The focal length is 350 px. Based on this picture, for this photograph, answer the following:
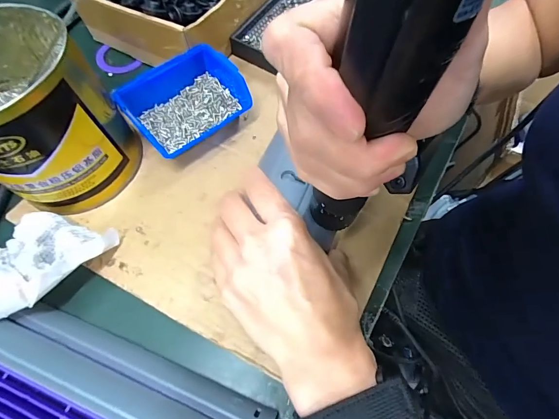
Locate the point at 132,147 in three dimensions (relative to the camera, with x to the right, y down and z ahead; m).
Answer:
(-0.145, -0.061, 0.349)

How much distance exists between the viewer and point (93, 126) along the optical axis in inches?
11.31

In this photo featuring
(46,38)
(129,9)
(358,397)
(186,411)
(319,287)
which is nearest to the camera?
(358,397)

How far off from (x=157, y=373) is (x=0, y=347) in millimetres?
103

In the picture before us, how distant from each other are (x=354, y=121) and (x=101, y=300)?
285 millimetres

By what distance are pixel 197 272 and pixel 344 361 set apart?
0.16 meters

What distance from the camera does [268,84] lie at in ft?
1.31

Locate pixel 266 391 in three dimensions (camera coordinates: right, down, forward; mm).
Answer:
(-10, 142, 271)

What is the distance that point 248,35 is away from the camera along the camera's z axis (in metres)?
0.41

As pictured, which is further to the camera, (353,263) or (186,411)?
(353,263)

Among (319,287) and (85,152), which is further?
(85,152)

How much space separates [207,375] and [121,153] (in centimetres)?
20.8

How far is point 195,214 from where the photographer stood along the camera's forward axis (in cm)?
32.5

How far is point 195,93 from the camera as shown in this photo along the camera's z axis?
1.237 ft

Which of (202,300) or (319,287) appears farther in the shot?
(202,300)

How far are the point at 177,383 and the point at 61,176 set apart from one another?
18.7 centimetres

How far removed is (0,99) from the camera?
320 mm

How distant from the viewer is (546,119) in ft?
0.61

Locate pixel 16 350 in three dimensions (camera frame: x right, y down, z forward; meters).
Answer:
(-0.178, 0.096, 0.244)

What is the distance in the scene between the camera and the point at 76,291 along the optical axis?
307 mm

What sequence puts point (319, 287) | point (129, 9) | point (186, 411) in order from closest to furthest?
point (319, 287) < point (186, 411) < point (129, 9)

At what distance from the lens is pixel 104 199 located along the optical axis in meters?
0.34

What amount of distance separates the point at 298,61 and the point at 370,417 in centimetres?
16.5
